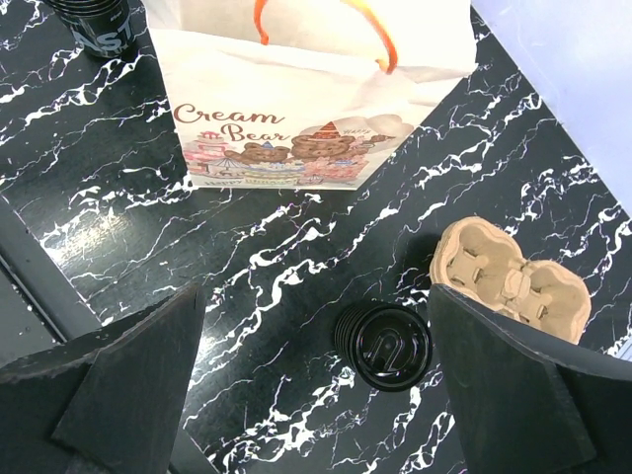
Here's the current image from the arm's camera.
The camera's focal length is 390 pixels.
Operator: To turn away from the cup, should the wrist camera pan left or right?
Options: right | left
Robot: right
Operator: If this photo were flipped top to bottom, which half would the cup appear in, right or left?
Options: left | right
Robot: left
